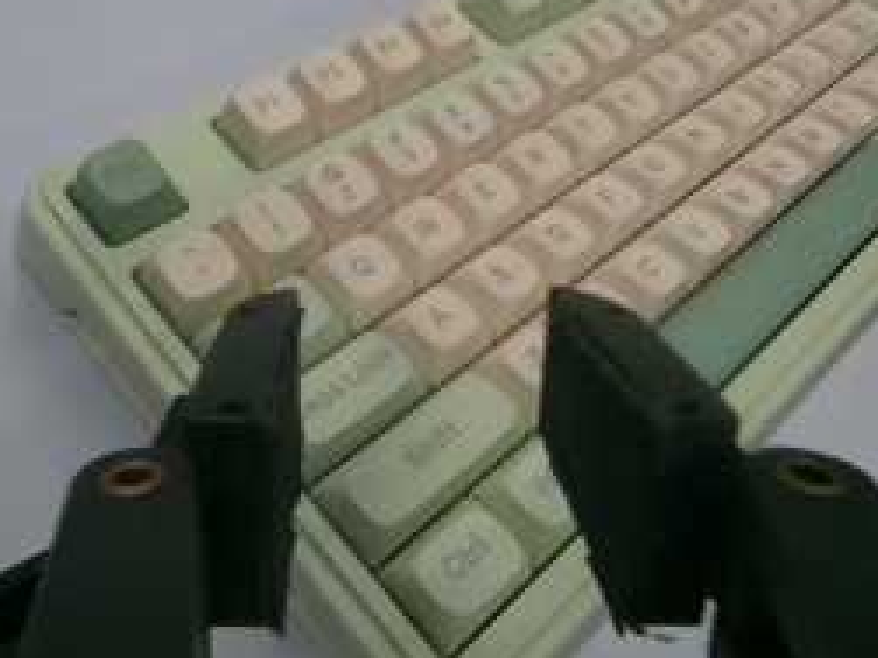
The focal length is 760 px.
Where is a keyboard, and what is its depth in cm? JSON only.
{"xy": [690, 124], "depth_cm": 19.8}
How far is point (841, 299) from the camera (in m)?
0.178
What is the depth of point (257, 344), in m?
0.088
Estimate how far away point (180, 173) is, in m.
0.172
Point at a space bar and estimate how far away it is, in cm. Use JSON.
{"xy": [746, 299], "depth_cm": 16.8}
